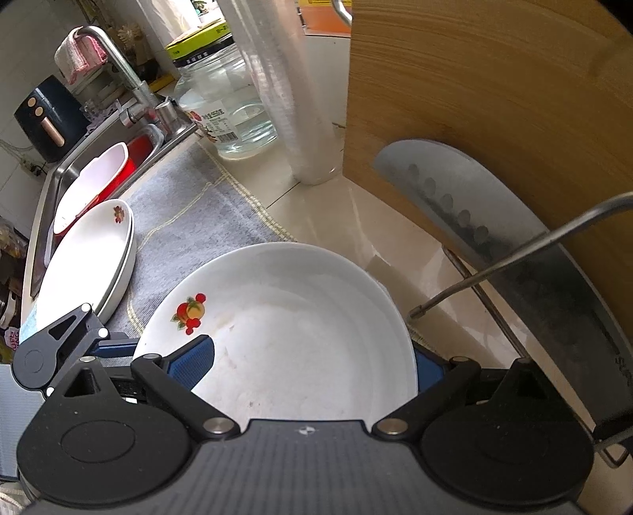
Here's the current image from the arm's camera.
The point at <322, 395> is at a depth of 141 millimeters.
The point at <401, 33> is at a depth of 86 millimeters.
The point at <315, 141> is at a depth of 216 millimeters.
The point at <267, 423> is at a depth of 59 millimeters.
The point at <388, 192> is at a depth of 144 millimeters.
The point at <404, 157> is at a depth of 116 millimeters.
